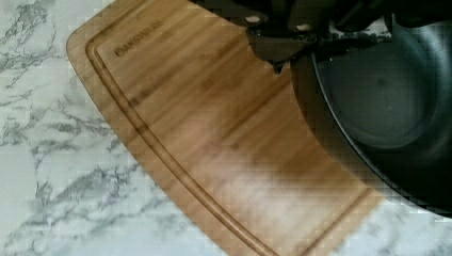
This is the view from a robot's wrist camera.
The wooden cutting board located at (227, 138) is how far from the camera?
28.7 cm.
